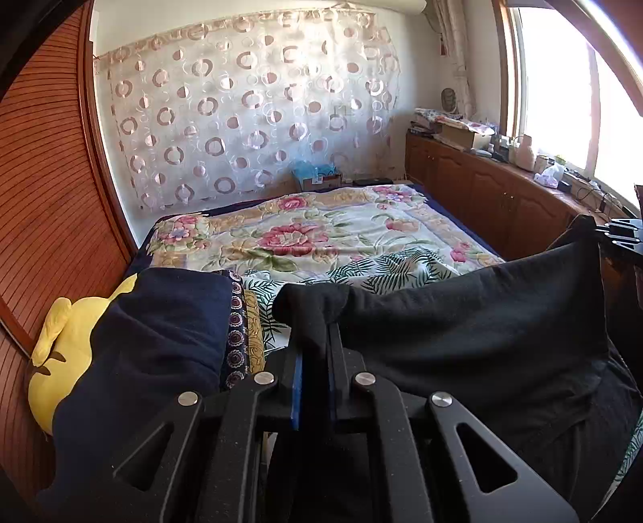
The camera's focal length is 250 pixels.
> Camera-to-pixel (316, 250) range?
0.821 meters
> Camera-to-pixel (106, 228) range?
0.706 meters
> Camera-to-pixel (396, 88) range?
1.495 meters
